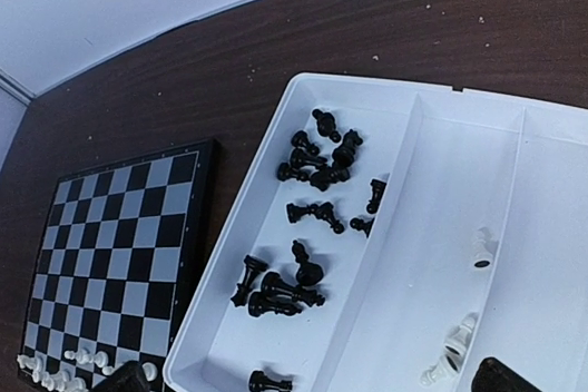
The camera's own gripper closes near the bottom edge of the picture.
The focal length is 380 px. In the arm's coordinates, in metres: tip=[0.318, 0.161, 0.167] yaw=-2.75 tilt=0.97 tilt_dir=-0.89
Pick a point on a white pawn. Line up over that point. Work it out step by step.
White pawn: pixel (446, 370)
Where the gripper would land: (404, 377)
Gap right in the picture ≈ 0.027 m
Gap up in the picture ≈ 0.002 m
Picture right, in the arm's axes = (cos(yaw), sin(yaw)) = (cos(-2.75), sin(-2.75)) = (-0.924, -0.382)
Picture up, in the arm's axes = (-sin(yaw), cos(yaw)) = (0.382, -0.924)
Move = gap right × picture right + gap up × picture up = 0.027 × (-0.924, -0.382) + 0.002 × (0.382, -0.924) = (-0.024, -0.012) m
Goal = tip + move = (0.318, 0.161) + (-0.024, -0.012) = (0.294, 0.149) m
Length of the move = √((-0.024)² + (-0.012)²) = 0.027 m
Lined up before the move (within 0.02 m)? 0.027 ≥ 0.02, so no
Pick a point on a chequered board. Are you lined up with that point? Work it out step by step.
Chequered board: pixel (116, 277)
Where the gripper would land: (404, 377)
Gap right in the picture ≈ -0.260 m
Gap up in the picture ≈ 0.086 m
Picture right, in the arm's axes = (cos(yaw), sin(yaw)) = (cos(-2.75), sin(-2.75)) = (-0.924, -0.382)
Picture up, in the arm's axes = (-sin(yaw), cos(yaw)) = (0.382, -0.924)
Move = gap right × picture right + gap up × picture up = -0.260 × (-0.924, -0.382) + 0.086 × (0.382, -0.924) = (0.273, 0.020) m
Goal = tip + move = (0.318, 0.161) + (0.273, 0.020) = (0.591, 0.181) m
Length of the move = √(0.273² + 0.020²) = 0.274 m
Lined up (within 0.02 m)? 0.274 ≥ 0.02, so no
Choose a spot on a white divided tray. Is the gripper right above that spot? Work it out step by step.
White divided tray: pixel (547, 175)
Where the gripper would land: (404, 377)
Gap right in the picture ≈ 0.119 m
Gap up in the picture ≈ 0.122 m
Picture right, in the arm's axes = (cos(yaw), sin(yaw)) = (cos(-2.75), sin(-2.75)) = (-0.924, -0.382)
Picture up, in the arm's axes = (-sin(yaw), cos(yaw)) = (0.382, -0.924)
Move = gap right × picture right + gap up × picture up = 0.119 × (-0.924, -0.382) + 0.122 × (0.382, -0.924) = (-0.063, -0.158) m
Goal = tip + move = (0.318, 0.161) + (-0.063, -0.158) = (0.255, 0.003) m
Length of the move = √((-0.063)² + (-0.158)²) = 0.170 m
Lined up (within 0.02 m)? 0.170 ≥ 0.02, so no
